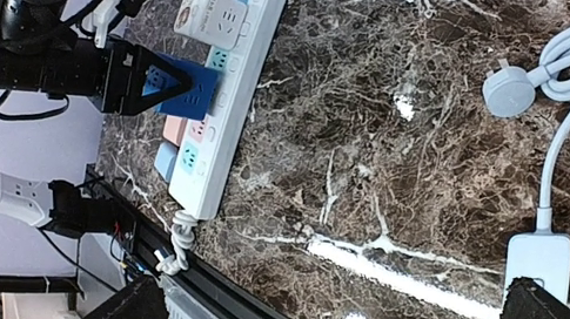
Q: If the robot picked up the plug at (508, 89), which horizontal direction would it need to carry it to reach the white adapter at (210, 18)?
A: left
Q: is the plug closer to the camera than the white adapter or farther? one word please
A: closer
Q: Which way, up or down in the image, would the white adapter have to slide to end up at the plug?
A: down
